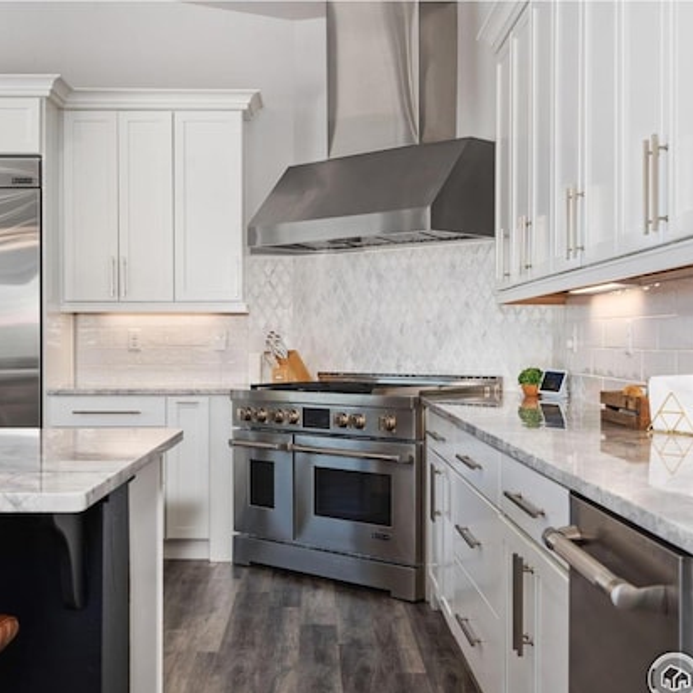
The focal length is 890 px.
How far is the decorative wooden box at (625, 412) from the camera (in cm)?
262.7
